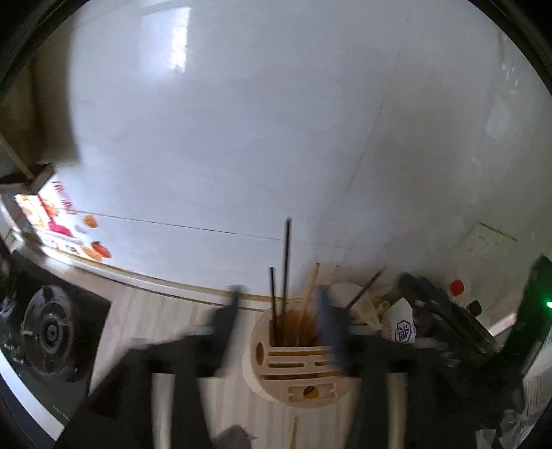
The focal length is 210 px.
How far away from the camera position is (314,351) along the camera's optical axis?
0.226 meters

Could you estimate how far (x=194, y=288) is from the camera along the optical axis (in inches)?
15.32

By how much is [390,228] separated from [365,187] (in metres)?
0.090

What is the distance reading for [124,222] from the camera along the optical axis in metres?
0.270

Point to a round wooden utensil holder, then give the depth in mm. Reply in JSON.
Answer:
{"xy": [298, 366], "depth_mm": 215}

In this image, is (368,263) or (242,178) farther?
(368,263)

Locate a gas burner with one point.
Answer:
(52, 332)

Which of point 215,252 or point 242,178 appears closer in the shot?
point 242,178

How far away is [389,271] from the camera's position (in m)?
0.353

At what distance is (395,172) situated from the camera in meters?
0.218

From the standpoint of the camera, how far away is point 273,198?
0.808 feet

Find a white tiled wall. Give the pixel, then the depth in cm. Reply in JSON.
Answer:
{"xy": [242, 138], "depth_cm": 19.3}

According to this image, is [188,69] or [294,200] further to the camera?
[294,200]

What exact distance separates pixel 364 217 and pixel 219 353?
0.802 feet

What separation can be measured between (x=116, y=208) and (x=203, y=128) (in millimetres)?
199

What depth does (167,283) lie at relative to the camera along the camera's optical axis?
385mm

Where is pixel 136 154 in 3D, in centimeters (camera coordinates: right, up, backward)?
(-17.4, 9.7, -19.3)

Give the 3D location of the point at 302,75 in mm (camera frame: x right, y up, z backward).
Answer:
(17, 143, -149)

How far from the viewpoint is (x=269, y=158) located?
209 millimetres

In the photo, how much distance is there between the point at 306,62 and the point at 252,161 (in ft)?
0.380
